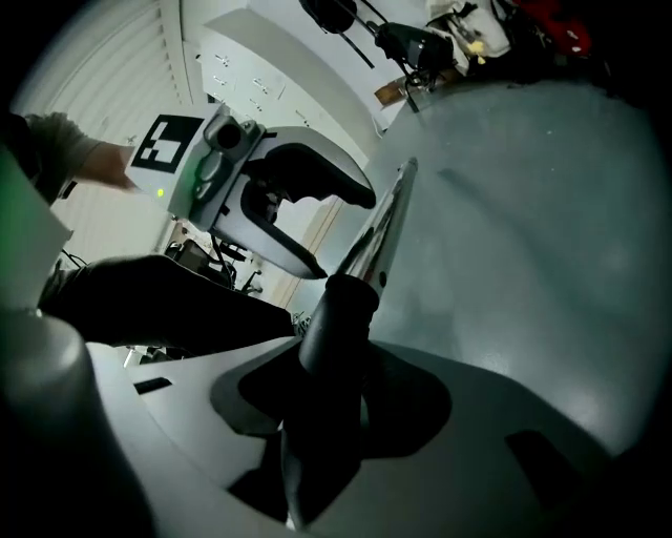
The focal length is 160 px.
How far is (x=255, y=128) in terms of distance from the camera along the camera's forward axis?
0.330 feet

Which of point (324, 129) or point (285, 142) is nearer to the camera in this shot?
point (285, 142)

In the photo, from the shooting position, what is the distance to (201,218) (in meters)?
0.104

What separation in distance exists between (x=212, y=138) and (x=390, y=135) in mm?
987

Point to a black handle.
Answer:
(337, 347)

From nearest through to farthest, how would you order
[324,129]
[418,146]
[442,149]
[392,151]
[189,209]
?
[189,209] → [442,149] → [418,146] → [392,151] → [324,129]

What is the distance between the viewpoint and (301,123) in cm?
113.7

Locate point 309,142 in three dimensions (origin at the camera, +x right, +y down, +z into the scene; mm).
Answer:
(-19, -99, 112)

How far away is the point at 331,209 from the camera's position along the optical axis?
1.023 meters

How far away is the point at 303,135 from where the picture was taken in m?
0.112

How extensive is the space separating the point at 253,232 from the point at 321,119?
4.856 ft

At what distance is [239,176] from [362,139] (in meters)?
1.535

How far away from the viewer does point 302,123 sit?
3.717 ft

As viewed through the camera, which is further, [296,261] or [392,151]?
[392,151]

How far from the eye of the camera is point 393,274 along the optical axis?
0.392 meters

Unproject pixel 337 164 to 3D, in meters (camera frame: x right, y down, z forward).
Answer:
(0.004, -0.077, 0.113)

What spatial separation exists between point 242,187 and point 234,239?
39 mm

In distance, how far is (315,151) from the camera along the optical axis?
0.367 feet
